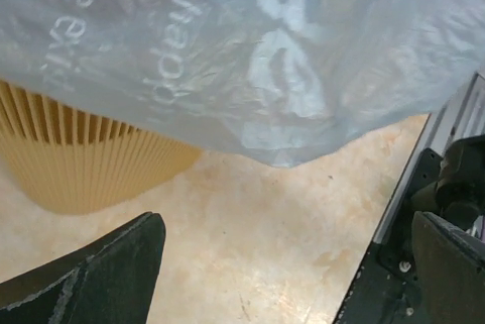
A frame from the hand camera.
In terms of distance from the viewer, the trash bag located at (x=256, y=37) is, compared with the trash bin located at (x=85, y=162), closer.
The sideways direction that takes the gripper away from the trash bag located at (x=256, y=37) is right.
The answer for where the trash bin located at (x=85, y=162) is vertically in the image relative to the trash bag located at (x=256, y=37) is down.
The trash bag located at (x=256, y=37), when compared with the trash bin located at (x=85, y=162) in the photo, sits on the right.
